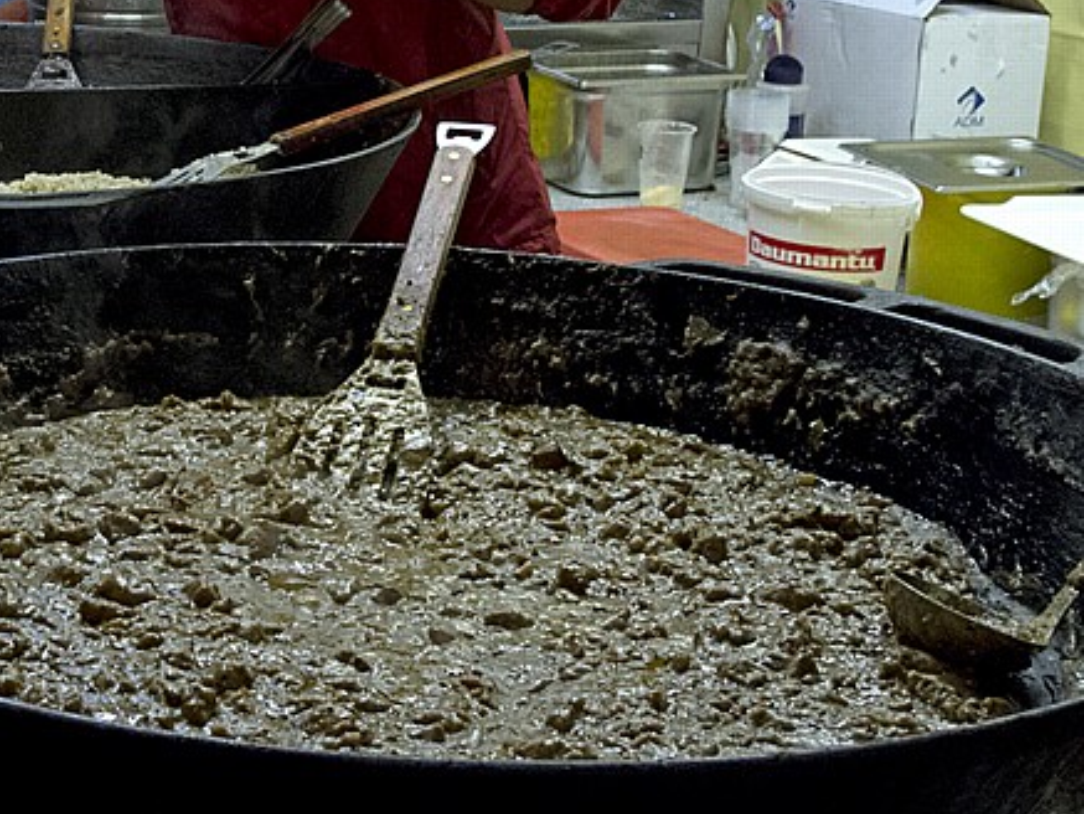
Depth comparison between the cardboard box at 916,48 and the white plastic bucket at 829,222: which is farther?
Farther: the cardboard box
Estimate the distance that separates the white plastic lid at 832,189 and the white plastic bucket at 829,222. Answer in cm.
8.0 centimeters
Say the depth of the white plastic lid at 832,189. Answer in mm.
3192 millimeters from the camera.
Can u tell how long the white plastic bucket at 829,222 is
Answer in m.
Probably 0.185 meters.
